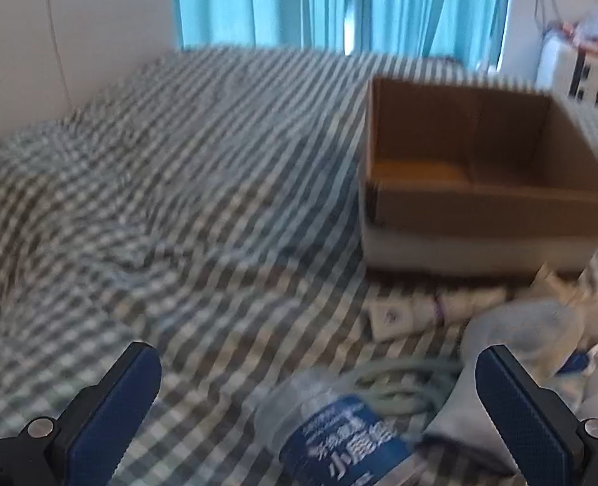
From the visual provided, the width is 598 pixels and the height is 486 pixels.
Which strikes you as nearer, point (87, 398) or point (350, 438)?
point (87, 398)

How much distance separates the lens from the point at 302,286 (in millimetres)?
309

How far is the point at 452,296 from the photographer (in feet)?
0.960

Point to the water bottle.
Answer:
(344, 440)

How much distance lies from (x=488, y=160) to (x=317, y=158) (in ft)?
0.679

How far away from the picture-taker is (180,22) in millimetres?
871

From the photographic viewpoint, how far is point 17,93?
1.490 ft

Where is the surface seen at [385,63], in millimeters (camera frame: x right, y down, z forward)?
(152, -321, 622)

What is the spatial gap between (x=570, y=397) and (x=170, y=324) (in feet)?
0.972

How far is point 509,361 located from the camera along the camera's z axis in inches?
3.53

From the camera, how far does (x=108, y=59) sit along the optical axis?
2.005 ft

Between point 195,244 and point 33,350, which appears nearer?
point 33,350

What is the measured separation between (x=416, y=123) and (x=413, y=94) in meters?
0.036

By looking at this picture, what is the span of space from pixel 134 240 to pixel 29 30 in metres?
0.429

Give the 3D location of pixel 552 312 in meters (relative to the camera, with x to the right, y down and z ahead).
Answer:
(0.161, 0.045, 0.204)

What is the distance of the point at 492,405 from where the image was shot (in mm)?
91

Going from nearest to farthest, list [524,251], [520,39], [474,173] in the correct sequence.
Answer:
[524,251], [474,173], [520,39]

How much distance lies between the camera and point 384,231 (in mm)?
276
